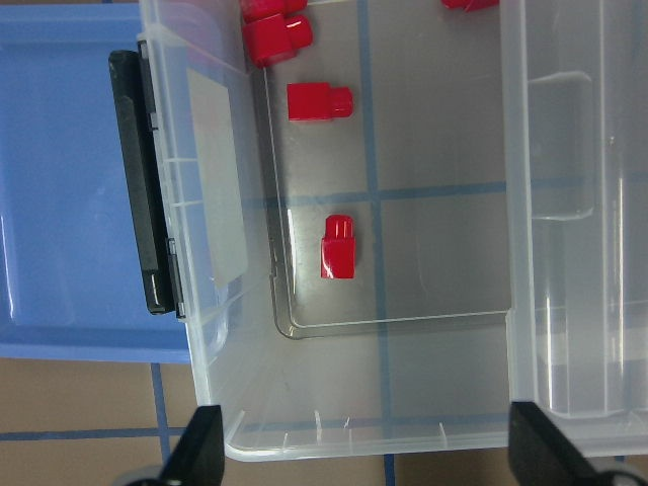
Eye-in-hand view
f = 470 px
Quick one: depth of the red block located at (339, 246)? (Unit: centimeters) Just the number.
43.1
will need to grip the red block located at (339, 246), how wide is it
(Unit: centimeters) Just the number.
3.2
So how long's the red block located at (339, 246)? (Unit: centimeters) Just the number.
6.0
